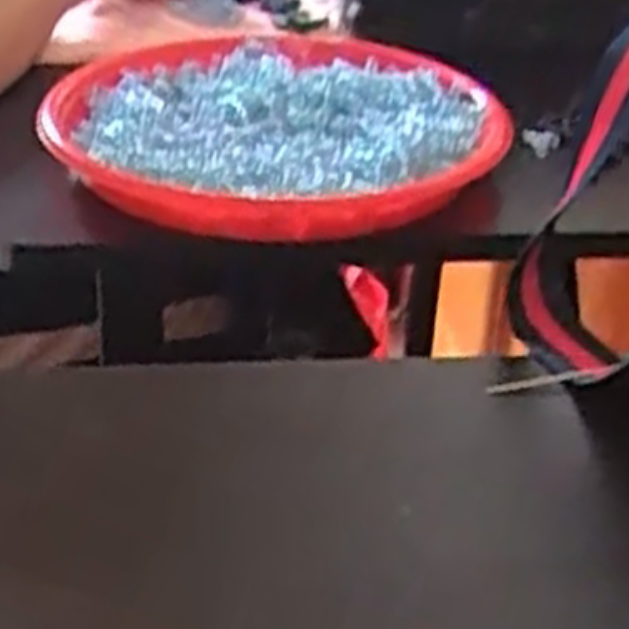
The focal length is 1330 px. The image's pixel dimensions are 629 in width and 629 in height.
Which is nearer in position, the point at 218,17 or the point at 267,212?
the point at 267,212

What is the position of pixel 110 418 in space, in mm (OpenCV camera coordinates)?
(-77, 40, 501)

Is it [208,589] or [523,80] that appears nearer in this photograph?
[208,589]

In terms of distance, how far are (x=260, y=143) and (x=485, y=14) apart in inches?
9.98

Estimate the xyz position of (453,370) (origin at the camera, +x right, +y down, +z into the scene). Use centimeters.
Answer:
(5.5, 2.2, 53.3)

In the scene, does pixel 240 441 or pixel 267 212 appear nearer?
pixel 240 441

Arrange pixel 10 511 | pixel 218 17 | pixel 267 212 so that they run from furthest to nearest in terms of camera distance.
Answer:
pixel 218 17 > pixel 267 212 > pixel 10 511

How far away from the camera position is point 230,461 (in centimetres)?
51.0

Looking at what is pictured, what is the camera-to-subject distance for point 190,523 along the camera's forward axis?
1.639ft

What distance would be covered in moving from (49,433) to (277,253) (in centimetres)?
17.7

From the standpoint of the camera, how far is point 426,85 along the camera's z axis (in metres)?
0.77

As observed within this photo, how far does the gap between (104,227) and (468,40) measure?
36.3 cm

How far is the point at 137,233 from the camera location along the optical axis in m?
0.65

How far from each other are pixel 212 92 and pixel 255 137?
69mm

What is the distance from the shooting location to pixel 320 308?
25.43 inches

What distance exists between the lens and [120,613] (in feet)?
1.58

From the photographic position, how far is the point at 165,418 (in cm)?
50.9

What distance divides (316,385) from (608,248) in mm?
204

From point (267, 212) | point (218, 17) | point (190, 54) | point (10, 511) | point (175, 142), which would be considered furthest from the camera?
point (218, 17)

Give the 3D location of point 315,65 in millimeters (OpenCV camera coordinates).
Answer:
(0, -148, 794)

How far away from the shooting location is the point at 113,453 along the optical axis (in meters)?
0.50

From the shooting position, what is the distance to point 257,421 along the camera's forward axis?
516 millimetres

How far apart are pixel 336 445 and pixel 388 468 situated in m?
0.02
